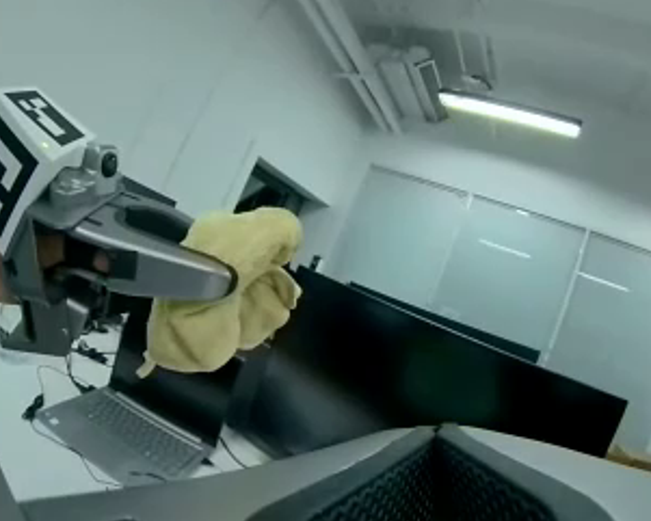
Operator: The point at (630, 398) to the point at (602, 336), how far?
[1] 0.39 metres
[2] 1.00 metres
[3] 1.60 metres
[4] 0.63 metres
Robot: 4
Operator: How far away from the viewer does the point at (602, 336) sit?
[1] 2.03 metres
[2] 0.73 metres
[3] 1.22 metres
Robot: 1
Operator: Guess how far the point at (613, 48) is from the lens.
[1] 1.50 metres
[2] 2.70 metres
Robot: 1
